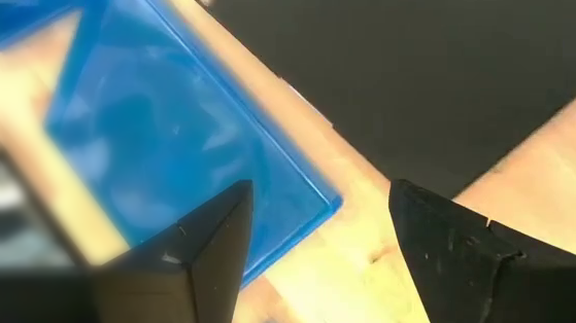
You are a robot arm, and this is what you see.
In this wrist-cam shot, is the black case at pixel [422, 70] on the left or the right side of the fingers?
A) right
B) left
A)
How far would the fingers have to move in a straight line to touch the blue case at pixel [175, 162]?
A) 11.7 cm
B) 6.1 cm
A)
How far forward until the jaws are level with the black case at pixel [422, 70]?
2.7 cm
